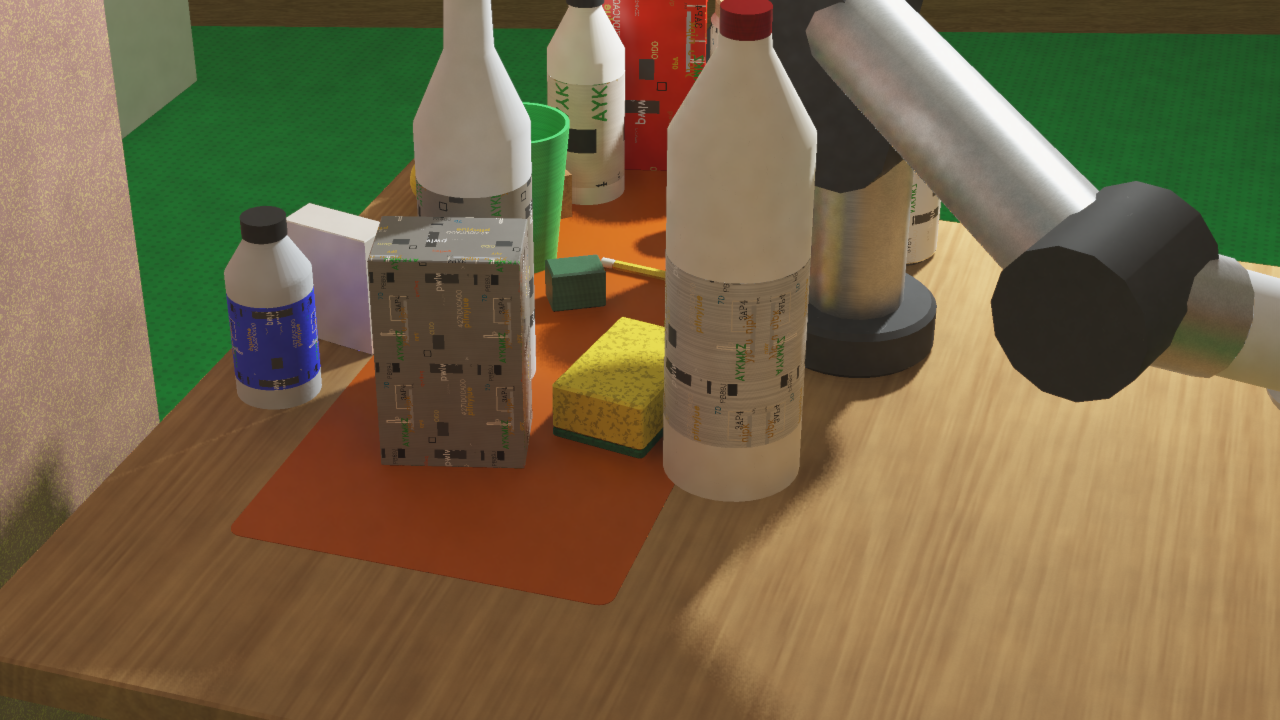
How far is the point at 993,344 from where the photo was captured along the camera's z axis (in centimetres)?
145.4

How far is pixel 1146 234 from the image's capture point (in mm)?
1057

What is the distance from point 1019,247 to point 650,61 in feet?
1.999

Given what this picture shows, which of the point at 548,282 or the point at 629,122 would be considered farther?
the point at 629,122

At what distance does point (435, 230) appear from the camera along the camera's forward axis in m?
1.272

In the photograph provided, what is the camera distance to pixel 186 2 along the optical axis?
3.982m

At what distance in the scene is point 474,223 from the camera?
4.202 feet

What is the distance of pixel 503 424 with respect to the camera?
129.4 cm

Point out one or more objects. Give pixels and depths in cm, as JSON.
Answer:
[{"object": "bottle", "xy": [737, 268], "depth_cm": 119.7}, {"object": "sponge", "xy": [615, 391], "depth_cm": 131.7}]

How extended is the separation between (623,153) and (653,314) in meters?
0.208

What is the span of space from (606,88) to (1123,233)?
63.0 cm

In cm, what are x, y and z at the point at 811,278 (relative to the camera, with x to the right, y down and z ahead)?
(11.9, -5.7, 142.2)

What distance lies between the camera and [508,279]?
1.241 m

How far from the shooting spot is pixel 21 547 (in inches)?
70.11

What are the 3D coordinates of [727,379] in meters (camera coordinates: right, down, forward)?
(0.053, 0.012, 1.235)

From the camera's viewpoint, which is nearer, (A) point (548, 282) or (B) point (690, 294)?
(B) point (690, 294)

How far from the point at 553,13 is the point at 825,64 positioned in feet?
10.117

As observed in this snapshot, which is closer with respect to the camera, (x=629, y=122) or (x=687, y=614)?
(x=687, y=614)
